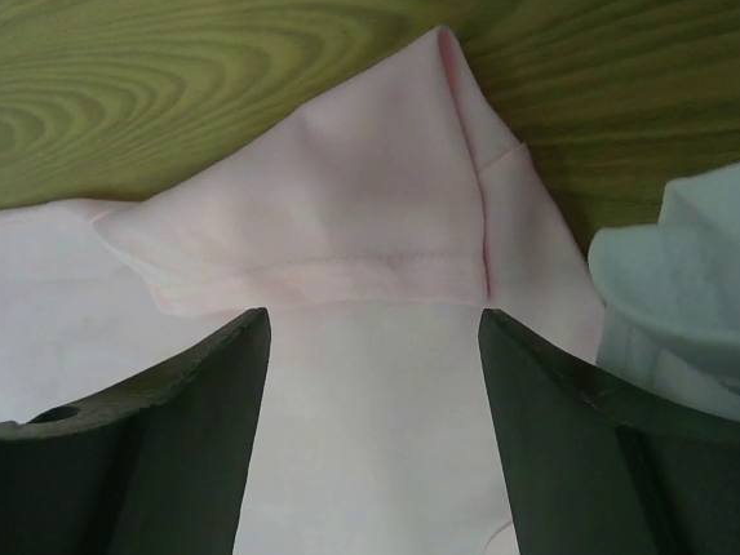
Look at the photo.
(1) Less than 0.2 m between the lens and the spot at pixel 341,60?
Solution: Yes.
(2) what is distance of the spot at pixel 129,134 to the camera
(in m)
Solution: Approx. 0.203 m.
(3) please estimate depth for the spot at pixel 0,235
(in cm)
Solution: Approx. 26.4 cm.
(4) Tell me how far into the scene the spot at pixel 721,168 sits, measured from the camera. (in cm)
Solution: Approx. 12.6 cm.
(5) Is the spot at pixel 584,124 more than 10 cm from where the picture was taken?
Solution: Yes.
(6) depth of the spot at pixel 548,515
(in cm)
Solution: Approx. 9.3 cm.
